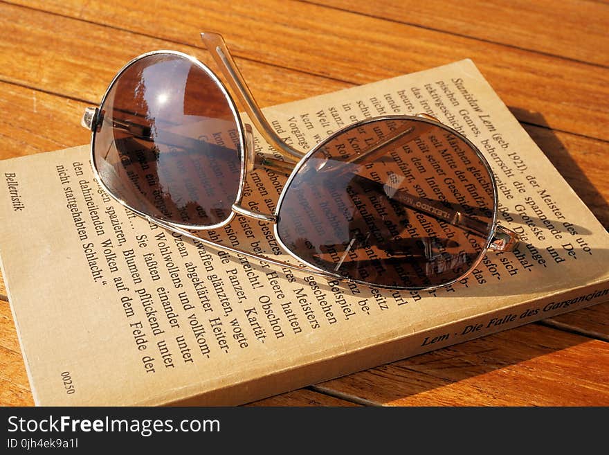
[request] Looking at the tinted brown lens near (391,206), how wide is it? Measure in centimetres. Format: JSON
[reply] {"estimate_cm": 6.1}
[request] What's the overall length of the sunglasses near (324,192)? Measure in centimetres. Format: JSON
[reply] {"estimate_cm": 12.9}
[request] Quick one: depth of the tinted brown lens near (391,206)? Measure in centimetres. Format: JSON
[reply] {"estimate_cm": 32.2}
